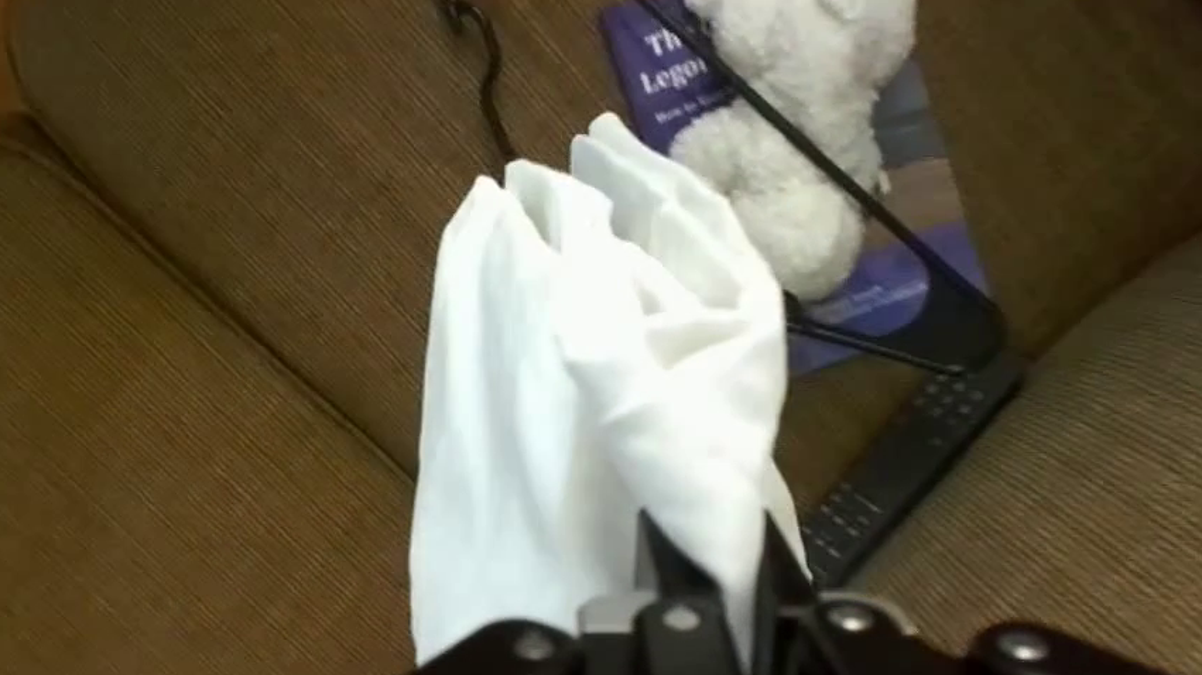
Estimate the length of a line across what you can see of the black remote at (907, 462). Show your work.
Physical span ≈ 4.1 cm
Edges: (879, 436), (932, 485)
Span in pixels = √((932 − 879)² + (485 − 436)²) = 72 px
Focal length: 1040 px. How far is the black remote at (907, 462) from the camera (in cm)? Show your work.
Depth = focal length × physical span / span in pixels = 1040 × 4.1 / 72 = 59.2 cm
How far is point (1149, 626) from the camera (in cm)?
41.5
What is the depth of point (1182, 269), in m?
0.519
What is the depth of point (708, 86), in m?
0.576
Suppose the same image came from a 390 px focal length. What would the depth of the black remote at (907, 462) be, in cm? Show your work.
Depth = focal length × physical span / span in pixels = 390 × 4.1 / 72 = 22.2 cm
